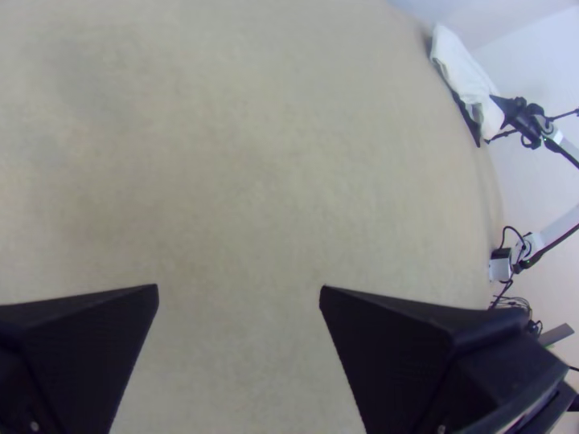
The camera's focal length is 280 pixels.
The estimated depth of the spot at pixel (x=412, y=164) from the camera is 36.4 cm.
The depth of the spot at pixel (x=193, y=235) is 18.6 cm.
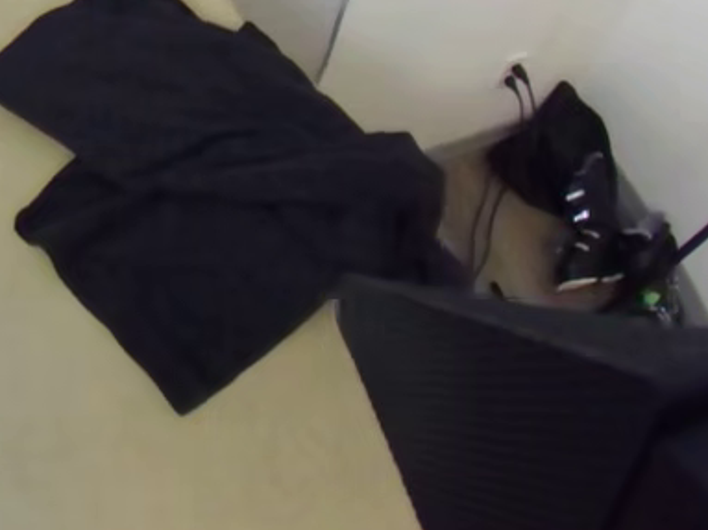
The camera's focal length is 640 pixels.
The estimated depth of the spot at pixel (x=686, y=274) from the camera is 168.6 cm.
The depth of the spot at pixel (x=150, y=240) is 36.0 cm.
